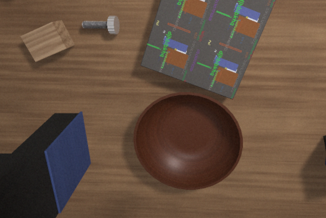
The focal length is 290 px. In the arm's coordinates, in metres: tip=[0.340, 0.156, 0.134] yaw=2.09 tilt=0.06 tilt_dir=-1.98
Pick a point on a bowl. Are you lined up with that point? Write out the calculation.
Bowl: pixel (188, 140)
Where the gripper would land: (214, 43)
Error right in the image ≈ -0.032 m
Error up in the image ≈ -0.124 m
Image right, in the arm's axes = (cos(yaw), sin(yaw)) = (cos(2.09), sin(2.09)) = (-0.496, 0.868)
Image up, in the arm's axes = (-sin(yaw), cos(yaw)) = (-0.868, -0.496)
Move = error right × image right + error up × image up = -0.032 × (-0.496, 0.868) + (-0.124) × (-0.868, -0.496) = (0.124, 0.034) m
Target = tip + move = (0.340, 0.156) + (0.124, 0.034) = (0.464, 0.190) m
Length of the move = √(0.124² + 0.034²) = 0.129 m
Lined up (within 0.02 m)? 0.129 ≥ 0.02, so no
